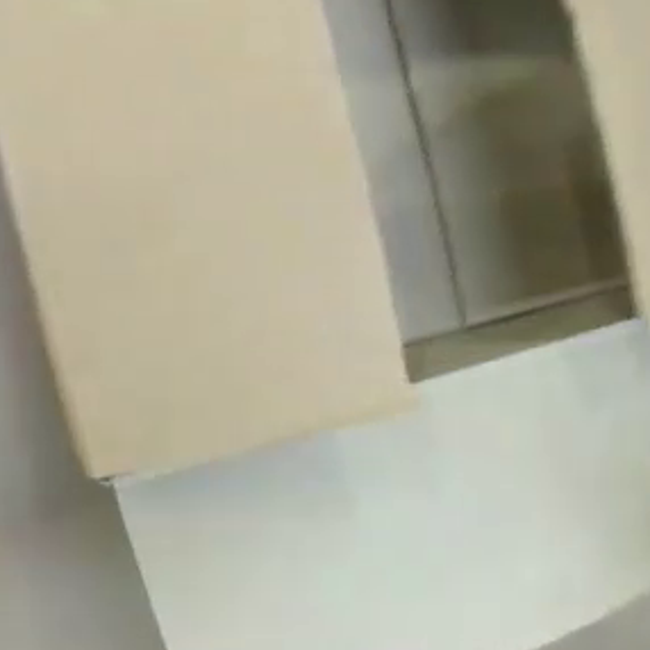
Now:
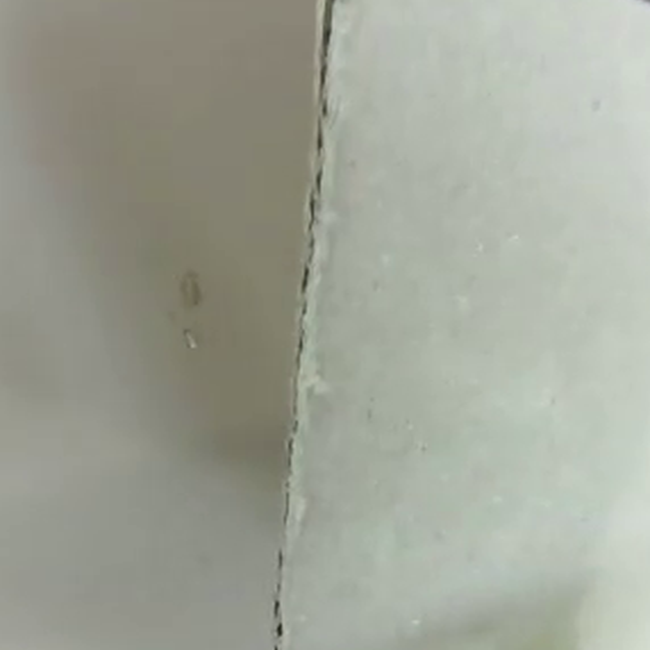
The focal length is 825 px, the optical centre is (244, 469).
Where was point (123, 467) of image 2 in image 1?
out of view
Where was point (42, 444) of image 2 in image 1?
out of view
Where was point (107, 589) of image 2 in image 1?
out of view
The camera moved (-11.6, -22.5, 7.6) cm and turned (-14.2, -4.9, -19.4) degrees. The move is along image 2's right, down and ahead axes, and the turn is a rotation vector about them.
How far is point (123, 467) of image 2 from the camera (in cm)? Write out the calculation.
Same point in image 1: out of view, so can't triangulate
Depth: about 25.4 cm
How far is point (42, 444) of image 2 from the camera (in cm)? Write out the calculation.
Same point in image 1: out of view, so can't triangulate
Depth: about 24.7 cm
